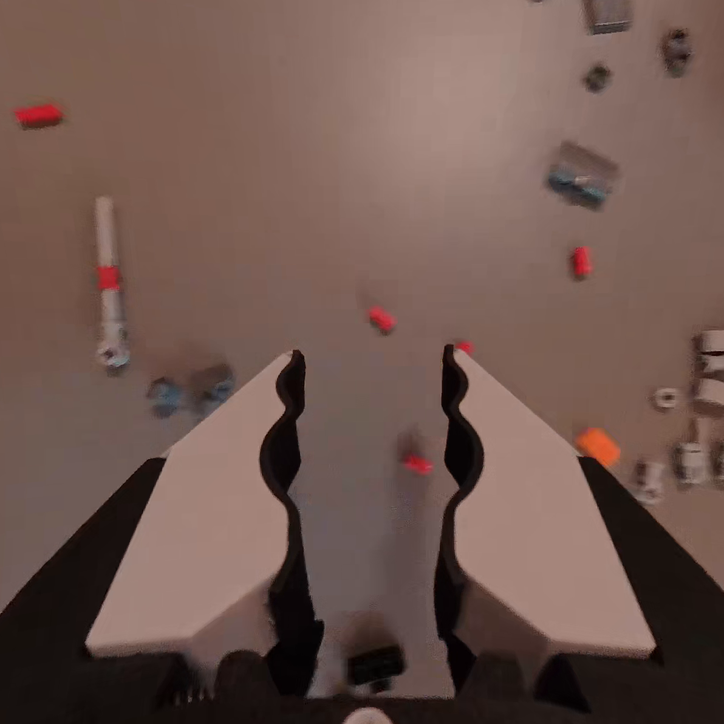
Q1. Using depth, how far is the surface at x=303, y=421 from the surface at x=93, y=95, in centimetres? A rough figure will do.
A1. Just about 15 centimetres.

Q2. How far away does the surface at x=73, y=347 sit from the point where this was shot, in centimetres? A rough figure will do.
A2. 19 centimetres or so.

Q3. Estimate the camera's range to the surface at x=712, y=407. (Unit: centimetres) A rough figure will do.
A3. The surface at x=712, y=407 sits about 19 centimetres away.

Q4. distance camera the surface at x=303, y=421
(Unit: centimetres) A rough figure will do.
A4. Roughly 19 centimetres from the viewpoint.

